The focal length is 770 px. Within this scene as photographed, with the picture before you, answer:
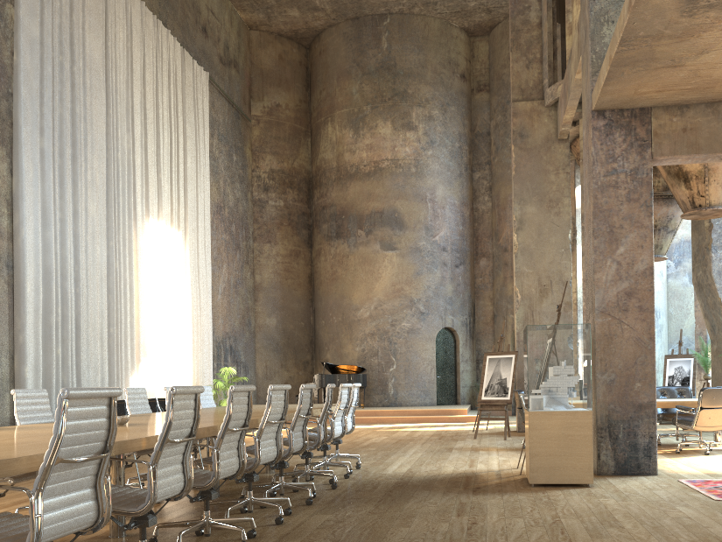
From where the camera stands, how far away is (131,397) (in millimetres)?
7489

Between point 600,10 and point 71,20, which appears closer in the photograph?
point 600,10

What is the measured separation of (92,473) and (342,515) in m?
2.97

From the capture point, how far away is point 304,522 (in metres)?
5.48

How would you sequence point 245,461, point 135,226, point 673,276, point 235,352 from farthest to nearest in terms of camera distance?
point 673,276, point 235,352, point 135,226, point 245,461

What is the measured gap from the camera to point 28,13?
1225 centimetres

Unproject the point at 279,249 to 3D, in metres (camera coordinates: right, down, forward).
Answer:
(-2.45, -0.63, 23.55)

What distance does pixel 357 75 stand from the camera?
76.3 feet

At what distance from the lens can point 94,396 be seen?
3.01 metres

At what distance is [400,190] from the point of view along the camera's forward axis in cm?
2251

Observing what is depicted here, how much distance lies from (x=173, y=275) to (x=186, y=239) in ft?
3.79

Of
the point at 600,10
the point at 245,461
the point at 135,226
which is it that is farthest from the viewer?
the point at 135,226

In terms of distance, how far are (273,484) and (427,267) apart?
1618cm

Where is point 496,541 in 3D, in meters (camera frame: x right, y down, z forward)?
(0.86, 1.70, 4.67)

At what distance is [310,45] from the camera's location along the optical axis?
2520 cm

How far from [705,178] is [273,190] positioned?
14.0m

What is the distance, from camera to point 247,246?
22612 millimetres

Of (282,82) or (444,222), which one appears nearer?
(444,222)

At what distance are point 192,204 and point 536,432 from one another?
12779mm

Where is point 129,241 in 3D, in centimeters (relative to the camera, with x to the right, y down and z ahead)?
(-437, -54, 1489)

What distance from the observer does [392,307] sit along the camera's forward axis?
72.3ft

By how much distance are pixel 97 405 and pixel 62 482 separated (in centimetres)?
33

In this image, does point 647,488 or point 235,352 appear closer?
point 647,488
